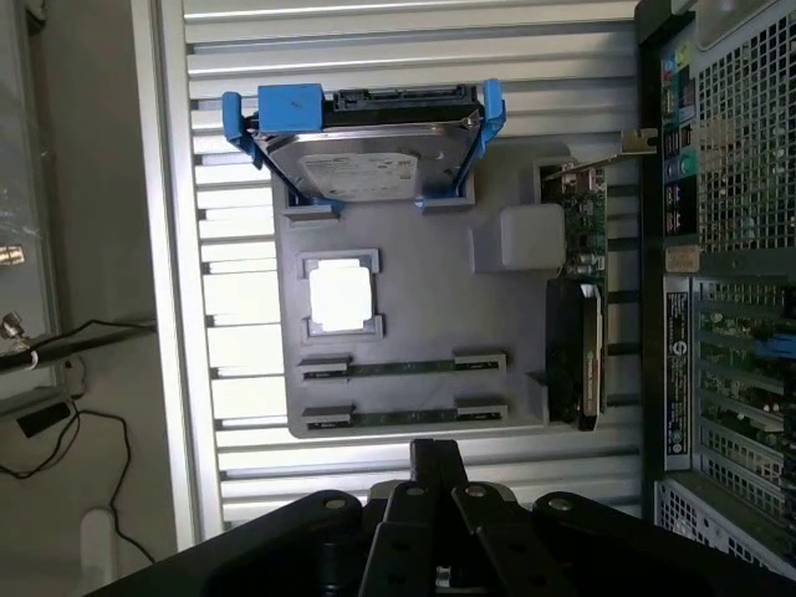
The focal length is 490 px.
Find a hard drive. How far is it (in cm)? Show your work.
Position in the image: (361, 146)
Edge pixels: (240, 148), (486, 141)
Apparent size = sqrt((486 - 240)^2 + (148 - 141)^2) = 246 px
Actual size: about 11.2 cm
Distance = focal length * actual size / apparent size = 490 * 11.2 / 246 = 22.3 cm
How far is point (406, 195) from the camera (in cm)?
33.2
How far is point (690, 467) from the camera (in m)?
0.353
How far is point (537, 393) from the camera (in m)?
0.337
